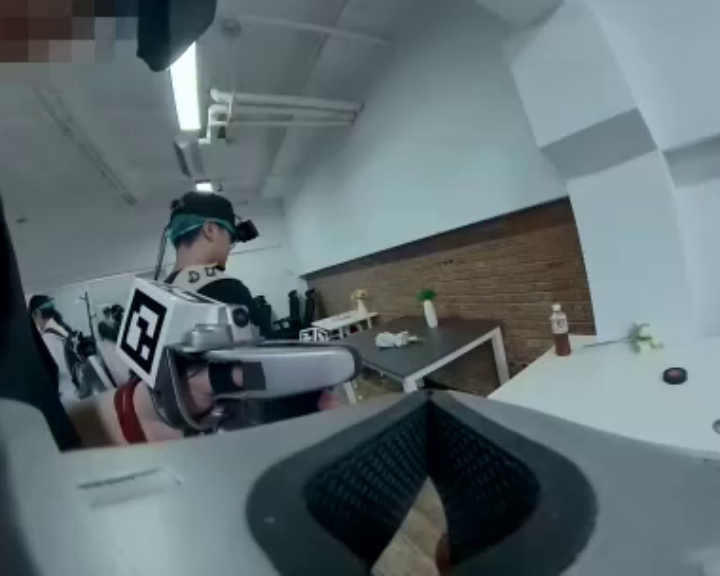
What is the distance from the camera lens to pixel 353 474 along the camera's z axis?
0.073 metres

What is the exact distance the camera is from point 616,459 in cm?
4.6

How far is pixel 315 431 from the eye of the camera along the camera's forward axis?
8.3cm

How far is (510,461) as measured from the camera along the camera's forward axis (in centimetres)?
6.2

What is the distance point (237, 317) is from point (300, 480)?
0.207m

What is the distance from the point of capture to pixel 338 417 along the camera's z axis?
0.093 meters

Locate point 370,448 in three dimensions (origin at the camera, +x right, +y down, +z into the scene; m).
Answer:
(0.001, 0.045, 0.078)

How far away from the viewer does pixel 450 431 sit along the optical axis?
0.091 m

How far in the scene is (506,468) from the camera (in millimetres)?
63

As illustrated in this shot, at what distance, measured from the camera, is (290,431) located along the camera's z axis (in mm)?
82

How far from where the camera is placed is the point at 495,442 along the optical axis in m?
0.069

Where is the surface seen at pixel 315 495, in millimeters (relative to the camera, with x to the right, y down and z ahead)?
(-12, 48, 62)

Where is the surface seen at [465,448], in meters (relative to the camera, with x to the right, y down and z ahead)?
(0.031, 0.052, 0.083)
